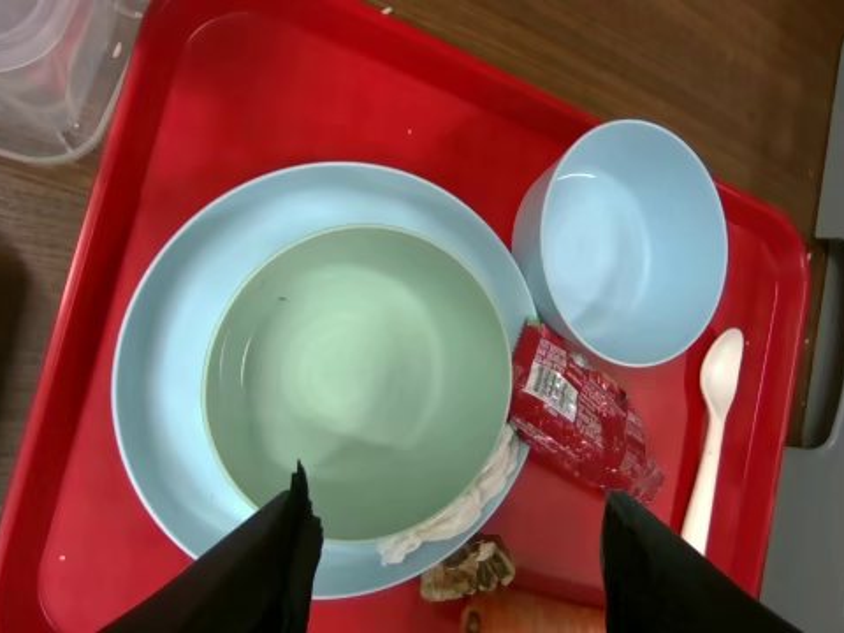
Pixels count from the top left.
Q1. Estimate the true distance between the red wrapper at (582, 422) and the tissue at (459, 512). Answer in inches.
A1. 3.0 in

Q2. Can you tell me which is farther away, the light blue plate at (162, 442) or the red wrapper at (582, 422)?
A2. The red wrapper

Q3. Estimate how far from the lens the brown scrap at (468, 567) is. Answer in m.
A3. 0.270 m

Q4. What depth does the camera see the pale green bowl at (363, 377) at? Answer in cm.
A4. 26.3 cm

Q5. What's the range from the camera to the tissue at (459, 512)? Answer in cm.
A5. 25.3 cm

